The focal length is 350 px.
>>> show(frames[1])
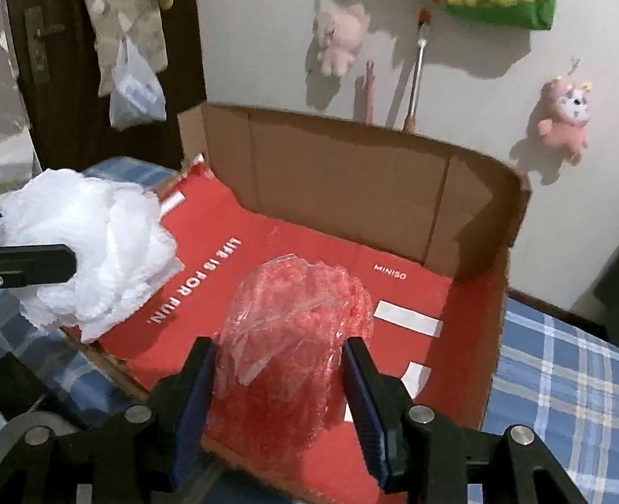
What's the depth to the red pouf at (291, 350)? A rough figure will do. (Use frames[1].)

~100 mm.

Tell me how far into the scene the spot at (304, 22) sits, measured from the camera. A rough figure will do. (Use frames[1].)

~1057 mm.

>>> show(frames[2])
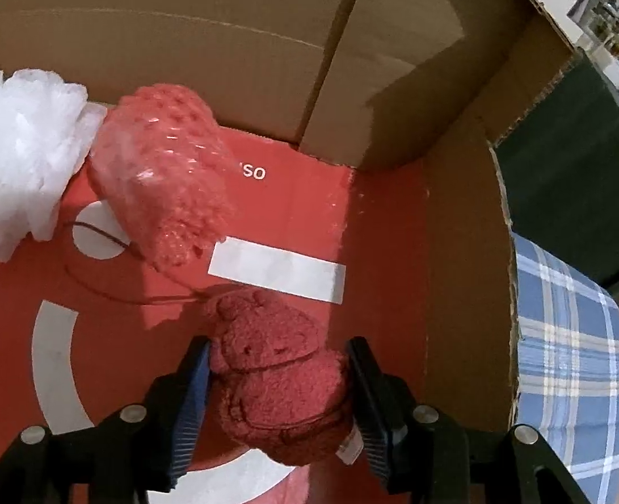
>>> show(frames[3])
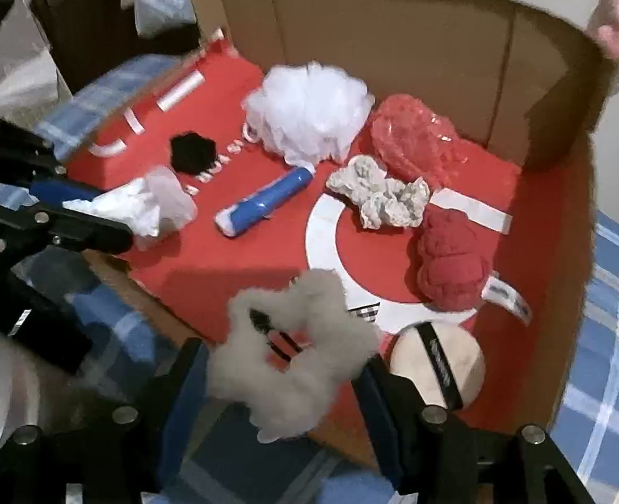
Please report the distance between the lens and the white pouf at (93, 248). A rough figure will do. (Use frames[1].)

~134 mm.

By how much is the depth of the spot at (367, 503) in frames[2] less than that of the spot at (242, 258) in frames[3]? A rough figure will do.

117 mm.

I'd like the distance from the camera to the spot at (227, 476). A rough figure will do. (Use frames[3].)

~158 mm.

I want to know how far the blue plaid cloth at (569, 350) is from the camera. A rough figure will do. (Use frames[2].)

~206 mm.

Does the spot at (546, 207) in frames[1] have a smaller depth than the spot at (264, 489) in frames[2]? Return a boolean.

False

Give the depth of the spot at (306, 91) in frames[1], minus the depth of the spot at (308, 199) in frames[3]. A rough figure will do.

977 mm.

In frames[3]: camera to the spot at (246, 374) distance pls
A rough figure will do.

~108 mm.

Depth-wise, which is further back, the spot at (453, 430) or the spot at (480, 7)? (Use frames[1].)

The spot at (480, 7).

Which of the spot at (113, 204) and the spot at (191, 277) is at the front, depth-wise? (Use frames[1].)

The spot at (113, 204).

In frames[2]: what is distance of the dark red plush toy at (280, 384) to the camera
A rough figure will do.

~93 mm.

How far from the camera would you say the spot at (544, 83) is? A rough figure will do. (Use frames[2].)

~97 mm.

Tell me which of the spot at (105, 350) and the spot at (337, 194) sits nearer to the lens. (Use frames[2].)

The spot at (105, 350).

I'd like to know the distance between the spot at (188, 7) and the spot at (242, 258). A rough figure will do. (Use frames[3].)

~1056 mm.

